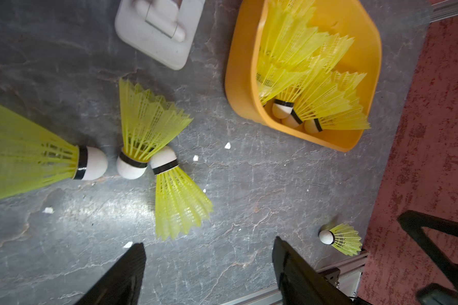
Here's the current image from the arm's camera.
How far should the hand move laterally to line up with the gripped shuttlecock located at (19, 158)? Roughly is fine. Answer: Just about 11 centimetres left.
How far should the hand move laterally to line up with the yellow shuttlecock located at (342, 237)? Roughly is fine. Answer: Just about 30 centimetres right.
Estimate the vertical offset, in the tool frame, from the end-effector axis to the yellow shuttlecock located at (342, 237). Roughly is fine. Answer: You'd move 24 centimetres down.
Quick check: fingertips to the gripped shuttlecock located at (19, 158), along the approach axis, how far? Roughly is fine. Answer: 3 centimetres.
